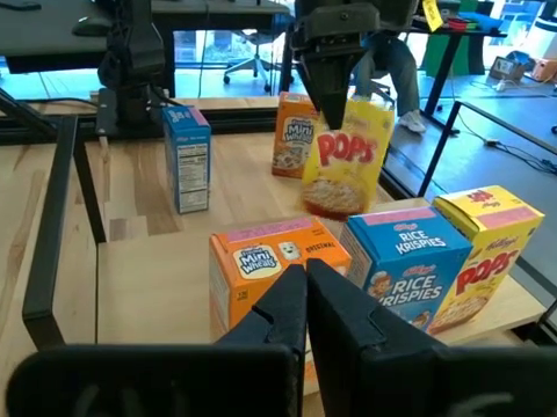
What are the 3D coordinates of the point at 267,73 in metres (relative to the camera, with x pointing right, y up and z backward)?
(-0.105, 1.274, -3.553)

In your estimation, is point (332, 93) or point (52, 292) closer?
point (52, 292)

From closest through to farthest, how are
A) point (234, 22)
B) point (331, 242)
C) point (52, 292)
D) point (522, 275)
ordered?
point (52, 292) < point (331, 242) < point (234, 22) < point (522, 275)

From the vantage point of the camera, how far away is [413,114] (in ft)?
10.73

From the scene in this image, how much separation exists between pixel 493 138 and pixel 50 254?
143.17 inches

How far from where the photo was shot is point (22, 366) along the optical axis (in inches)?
1.41

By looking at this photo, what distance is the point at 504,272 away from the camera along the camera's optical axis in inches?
12.16

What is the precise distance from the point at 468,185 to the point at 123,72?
7.928 ft

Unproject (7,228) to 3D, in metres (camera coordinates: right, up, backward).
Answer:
(-0.322, -0.024, -0.439)

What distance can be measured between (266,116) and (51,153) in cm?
39.0

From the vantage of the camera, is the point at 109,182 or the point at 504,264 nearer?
the point at 504,264

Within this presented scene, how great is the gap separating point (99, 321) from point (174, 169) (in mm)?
212

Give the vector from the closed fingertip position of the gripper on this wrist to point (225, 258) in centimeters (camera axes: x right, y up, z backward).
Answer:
(-3.7, -0.9, -9.8)

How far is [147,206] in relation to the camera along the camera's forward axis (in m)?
0.50

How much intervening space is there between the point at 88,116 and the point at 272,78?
2.90 meters

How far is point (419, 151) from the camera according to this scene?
285.7 centimetres

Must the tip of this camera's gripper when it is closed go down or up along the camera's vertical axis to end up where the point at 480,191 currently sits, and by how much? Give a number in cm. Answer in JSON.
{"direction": "up", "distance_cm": 3.2}

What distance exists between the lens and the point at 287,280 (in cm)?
8.8

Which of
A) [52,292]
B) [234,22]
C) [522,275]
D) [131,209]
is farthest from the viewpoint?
[522,275]

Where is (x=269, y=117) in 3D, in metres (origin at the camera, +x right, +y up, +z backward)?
(-0.018, 0.183, -0.759)

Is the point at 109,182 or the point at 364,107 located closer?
the point at 364,107

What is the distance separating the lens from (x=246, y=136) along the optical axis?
2.325ft

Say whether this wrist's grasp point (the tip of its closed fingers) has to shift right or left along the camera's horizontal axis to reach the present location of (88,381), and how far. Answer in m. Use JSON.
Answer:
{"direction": "left", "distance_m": 0.027}

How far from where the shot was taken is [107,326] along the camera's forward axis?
30.1 centimetres

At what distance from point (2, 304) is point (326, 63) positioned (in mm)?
382

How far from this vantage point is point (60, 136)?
0.27 m

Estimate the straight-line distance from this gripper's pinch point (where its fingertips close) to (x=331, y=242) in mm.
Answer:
116
